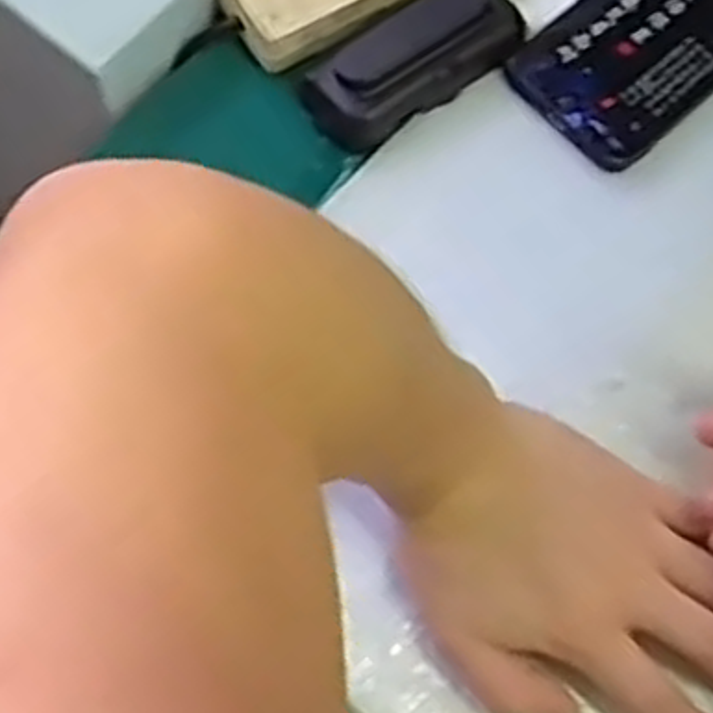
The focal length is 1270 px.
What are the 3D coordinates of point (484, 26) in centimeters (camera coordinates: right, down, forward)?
(6.0, -15.4, 58.7)

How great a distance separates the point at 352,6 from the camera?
0.588 metres

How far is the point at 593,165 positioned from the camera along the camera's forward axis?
58.3 cm

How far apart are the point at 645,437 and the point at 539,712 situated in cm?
12.2

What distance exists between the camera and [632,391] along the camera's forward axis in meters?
0.545

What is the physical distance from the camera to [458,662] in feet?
1.609

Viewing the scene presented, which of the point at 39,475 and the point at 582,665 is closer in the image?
the point at 39,475

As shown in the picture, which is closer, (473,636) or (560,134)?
(473,636)

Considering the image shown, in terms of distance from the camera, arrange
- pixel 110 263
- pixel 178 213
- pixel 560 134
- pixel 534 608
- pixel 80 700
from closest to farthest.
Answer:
pixel 80 700 → pixel 110 263 → pixel 178 213 → pixel 534 608 → pixel 560 134

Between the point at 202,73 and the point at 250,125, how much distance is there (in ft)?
0.123

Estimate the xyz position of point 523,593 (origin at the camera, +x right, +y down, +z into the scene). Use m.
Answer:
(0.060, 0.086, 0.476)

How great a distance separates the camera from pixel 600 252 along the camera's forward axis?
0.600 meters

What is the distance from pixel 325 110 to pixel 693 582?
259 mm

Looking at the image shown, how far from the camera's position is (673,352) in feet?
1.986

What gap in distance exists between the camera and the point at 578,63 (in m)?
0.589

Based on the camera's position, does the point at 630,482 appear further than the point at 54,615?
Yes

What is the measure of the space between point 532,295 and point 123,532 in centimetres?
44.7

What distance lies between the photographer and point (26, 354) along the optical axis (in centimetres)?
22.7

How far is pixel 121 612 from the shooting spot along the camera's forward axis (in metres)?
0.197

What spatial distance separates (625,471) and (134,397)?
326 millimetres

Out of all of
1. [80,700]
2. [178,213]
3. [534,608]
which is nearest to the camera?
[80,700]

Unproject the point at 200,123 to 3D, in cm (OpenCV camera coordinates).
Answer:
(-7.6, -11.3, 61.0)
